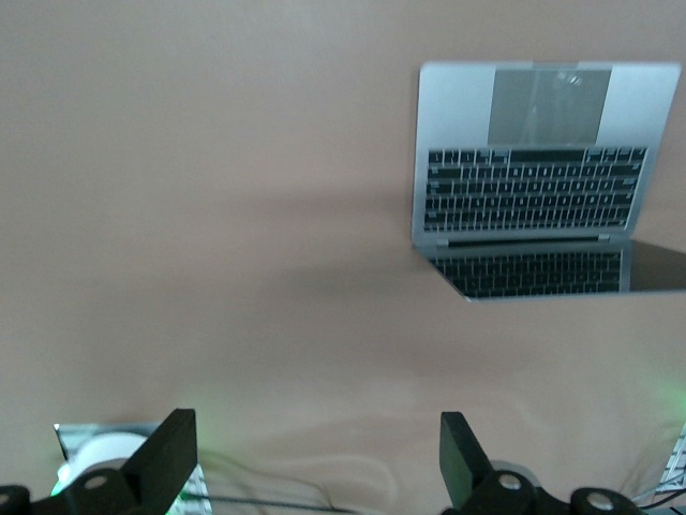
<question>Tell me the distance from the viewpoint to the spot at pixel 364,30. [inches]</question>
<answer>Close to 17.2 in.</answer>
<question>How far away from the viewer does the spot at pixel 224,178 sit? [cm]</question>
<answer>The depth is 48.5 cm.</answer>
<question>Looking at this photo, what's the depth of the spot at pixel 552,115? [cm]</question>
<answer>48.5 cm.</answer>
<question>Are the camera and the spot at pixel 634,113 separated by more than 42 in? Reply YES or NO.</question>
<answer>NO</answer>
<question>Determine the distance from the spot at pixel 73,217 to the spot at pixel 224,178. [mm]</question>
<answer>approx 186 mm</answer>
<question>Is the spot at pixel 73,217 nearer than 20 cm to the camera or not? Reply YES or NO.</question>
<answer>NO</answer>
